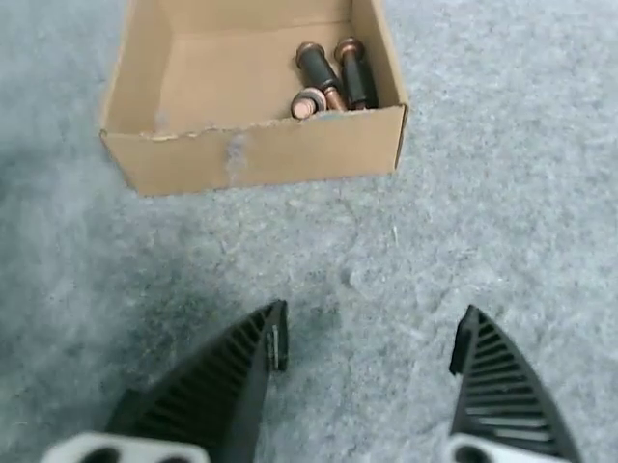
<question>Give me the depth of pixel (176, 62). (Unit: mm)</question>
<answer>Approx. 311mm</answer>
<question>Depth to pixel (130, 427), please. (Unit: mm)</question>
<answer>Approx. 76mm</answer>
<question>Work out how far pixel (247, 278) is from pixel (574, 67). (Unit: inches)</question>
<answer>Approx. 10.3in</answer>
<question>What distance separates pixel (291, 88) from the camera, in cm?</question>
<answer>Approx. 29.3cm</answer>
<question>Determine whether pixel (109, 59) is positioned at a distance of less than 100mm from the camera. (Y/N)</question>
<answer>N</answer>
